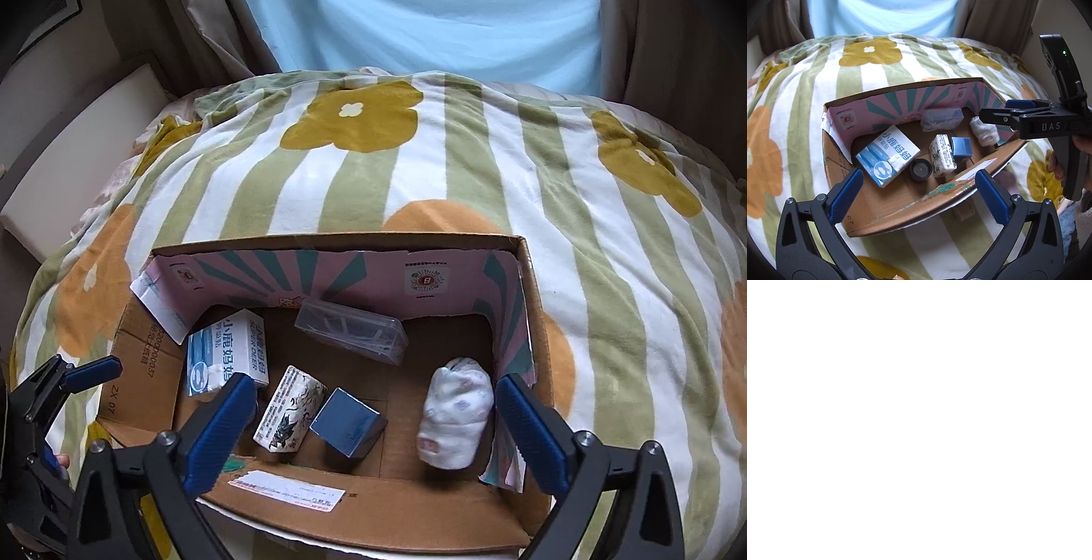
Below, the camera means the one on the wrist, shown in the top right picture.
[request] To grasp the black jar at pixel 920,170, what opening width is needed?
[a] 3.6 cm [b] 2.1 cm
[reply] a
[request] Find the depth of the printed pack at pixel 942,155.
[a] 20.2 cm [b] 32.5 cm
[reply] a
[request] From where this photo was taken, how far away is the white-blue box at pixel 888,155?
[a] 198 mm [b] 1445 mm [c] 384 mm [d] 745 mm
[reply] a
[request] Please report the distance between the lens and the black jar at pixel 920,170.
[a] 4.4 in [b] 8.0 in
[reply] b
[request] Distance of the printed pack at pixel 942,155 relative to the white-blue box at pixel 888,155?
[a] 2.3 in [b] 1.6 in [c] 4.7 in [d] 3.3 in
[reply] d
